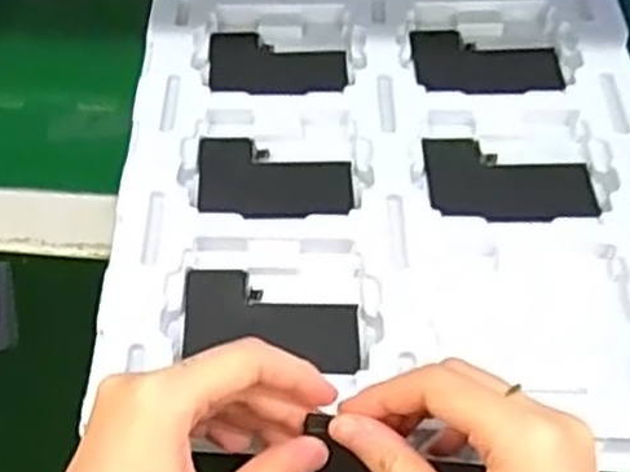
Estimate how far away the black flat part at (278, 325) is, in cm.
39.5
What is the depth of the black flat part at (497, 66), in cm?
48.5
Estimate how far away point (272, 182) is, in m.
0.439
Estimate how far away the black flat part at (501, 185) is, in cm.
43.0
